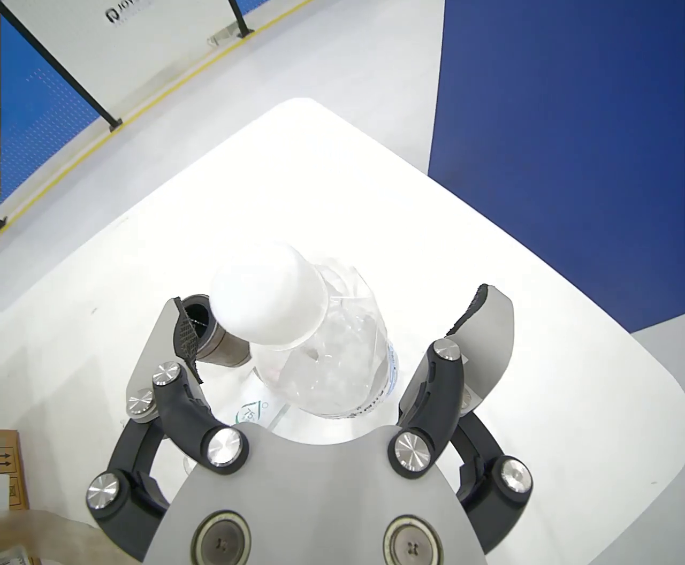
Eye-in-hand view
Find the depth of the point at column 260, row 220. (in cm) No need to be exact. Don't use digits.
thirty-three centimetres
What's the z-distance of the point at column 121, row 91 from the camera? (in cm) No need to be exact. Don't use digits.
two hundred seven centimetres
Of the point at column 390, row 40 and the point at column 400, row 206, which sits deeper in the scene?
the point at column 390, row 40
